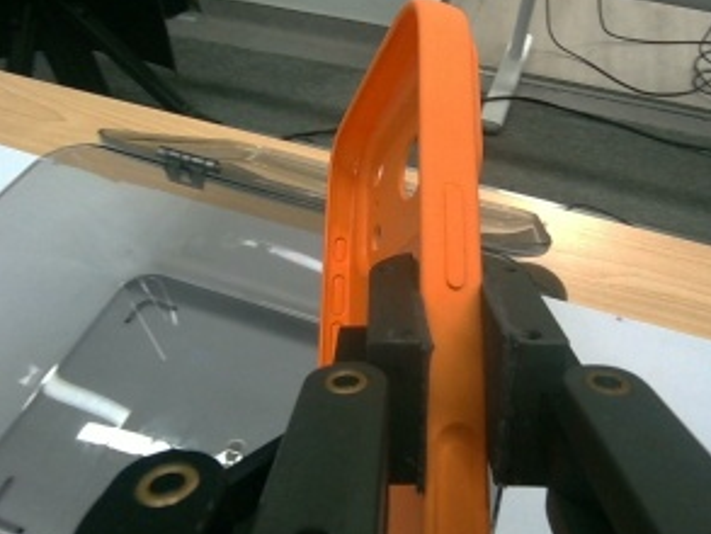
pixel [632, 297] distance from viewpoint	33.9 centimetres.
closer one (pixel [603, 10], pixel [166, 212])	Pixel [166, 212].
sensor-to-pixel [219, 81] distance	166.6 centimetres.
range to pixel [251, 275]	33.0 centimetres.
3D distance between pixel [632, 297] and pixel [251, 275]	24.9 centimetres.
